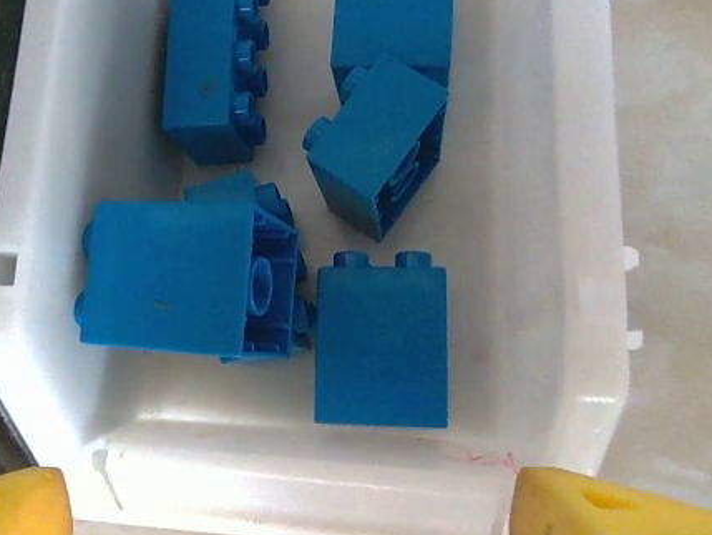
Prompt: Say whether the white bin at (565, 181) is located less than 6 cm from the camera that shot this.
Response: No.

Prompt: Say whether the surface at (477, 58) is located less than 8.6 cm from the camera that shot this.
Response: No.

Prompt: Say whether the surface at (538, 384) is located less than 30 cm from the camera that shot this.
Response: Yes.

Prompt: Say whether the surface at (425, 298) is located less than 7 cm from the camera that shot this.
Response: No.

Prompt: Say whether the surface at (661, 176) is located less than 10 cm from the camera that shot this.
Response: No.

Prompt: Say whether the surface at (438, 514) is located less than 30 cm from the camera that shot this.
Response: Yes.

